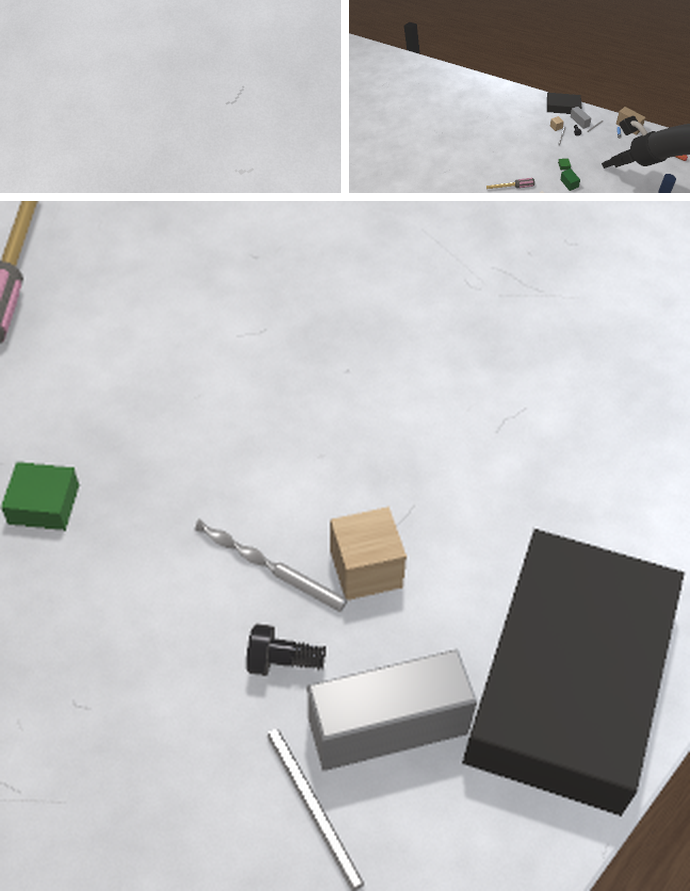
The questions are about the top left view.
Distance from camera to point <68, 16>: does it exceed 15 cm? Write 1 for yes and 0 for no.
1
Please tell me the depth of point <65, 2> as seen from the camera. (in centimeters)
The depth is 20.8 cm.
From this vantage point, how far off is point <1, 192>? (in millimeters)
171 mm, roughly.
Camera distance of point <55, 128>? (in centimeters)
18.1 cm from the camera.
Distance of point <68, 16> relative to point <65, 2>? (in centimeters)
That's roughly 0.7 cm.
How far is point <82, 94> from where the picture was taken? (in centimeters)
18.7 cm or so.
